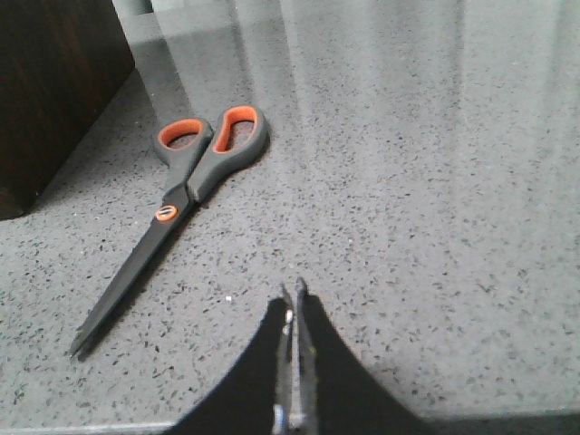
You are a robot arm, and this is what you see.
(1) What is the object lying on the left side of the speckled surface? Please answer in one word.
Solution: Scissors
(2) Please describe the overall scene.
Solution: A pair of dark grey scissors with orange accents lies closed on a light, speckled countertop. A dark brown object stands at the upper left, and the dark tips of a gripper appear at the bottom of the picture.
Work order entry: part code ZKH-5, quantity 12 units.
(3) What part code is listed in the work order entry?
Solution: The part code listed is ZKH-5.
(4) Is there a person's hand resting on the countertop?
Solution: No, there is not.
(5) What is the distance between the camera and the scissors at [185, 185]? Answer in cm.
Solution: 25
